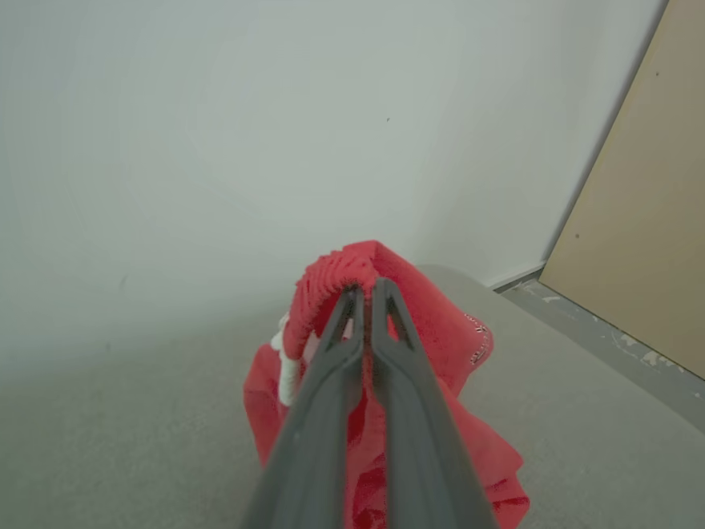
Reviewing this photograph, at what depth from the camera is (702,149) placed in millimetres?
964

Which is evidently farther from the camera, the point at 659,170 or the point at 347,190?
the point at 659,170

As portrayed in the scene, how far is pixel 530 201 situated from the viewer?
1.06 meters

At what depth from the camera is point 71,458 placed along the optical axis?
10.62 inches

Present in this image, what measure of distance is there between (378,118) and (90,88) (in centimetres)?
37.9

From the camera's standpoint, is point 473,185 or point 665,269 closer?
point 473,185

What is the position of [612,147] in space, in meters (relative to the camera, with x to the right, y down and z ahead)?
(0.762, -0.342, 1.120)

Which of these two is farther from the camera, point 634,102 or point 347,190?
point 634,102

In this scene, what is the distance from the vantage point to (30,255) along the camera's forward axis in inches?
15.69

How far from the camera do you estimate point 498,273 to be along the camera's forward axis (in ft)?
3.73

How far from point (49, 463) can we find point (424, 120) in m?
0.65

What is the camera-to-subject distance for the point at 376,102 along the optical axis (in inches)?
23.33

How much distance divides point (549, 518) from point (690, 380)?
1141 mm

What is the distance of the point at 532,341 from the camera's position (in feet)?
1.69

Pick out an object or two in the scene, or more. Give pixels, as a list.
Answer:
- ribbed red waistband (338, 277)

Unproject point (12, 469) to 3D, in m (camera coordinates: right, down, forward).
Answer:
(-0.234, 0.140, 0.255)

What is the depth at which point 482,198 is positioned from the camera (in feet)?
2.94

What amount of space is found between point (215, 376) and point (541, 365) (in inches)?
14.87
